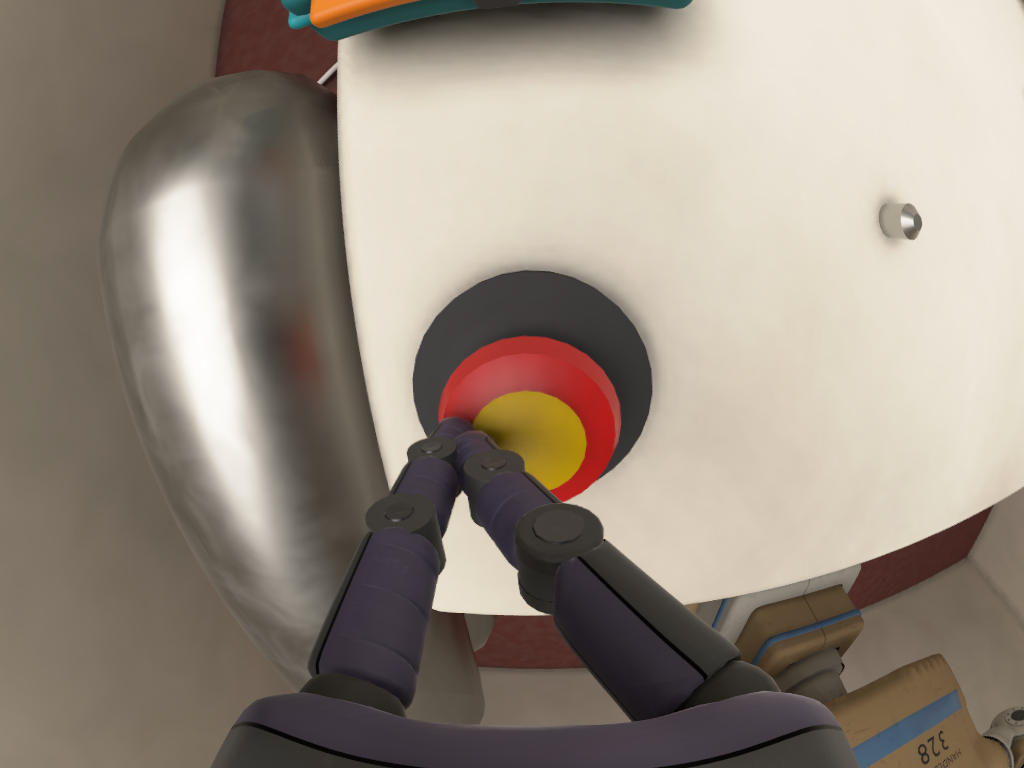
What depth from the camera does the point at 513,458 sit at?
111 millimetres

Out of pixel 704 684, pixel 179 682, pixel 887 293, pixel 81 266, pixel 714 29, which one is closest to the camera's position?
pixel 704 684

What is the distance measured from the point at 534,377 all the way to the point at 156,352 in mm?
217

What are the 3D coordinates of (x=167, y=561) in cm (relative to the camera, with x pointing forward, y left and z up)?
(65.7, 86.5, -44.6)

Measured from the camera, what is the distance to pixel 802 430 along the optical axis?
0.662 feet

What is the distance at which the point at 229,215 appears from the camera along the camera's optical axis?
15.9 cm

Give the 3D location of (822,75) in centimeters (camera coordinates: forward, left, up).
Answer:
(12.7, -17.8, 17.7)

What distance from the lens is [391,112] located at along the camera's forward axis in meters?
0.161

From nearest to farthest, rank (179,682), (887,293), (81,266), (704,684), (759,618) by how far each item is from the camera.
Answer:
1. (704,684)
2. (887,293)
3. (759,618)
4. (81,266)
5. (179,682)

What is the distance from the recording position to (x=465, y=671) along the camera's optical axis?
410mm

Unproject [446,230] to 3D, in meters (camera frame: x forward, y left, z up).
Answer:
(0.181, 0.032, 0.075)

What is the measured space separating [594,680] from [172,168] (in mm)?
1898

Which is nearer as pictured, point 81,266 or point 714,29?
point 714,29

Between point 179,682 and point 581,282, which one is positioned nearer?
point 581,282

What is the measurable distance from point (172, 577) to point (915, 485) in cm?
135.8

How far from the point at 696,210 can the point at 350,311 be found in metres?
0.205

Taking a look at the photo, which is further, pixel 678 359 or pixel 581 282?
pixel 678 359

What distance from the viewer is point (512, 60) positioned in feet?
0.487

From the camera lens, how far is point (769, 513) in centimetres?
22.4

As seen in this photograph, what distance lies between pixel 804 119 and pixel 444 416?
0.800 feet

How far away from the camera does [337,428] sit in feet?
0.753

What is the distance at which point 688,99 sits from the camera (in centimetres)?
14.7

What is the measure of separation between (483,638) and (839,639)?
614 mm
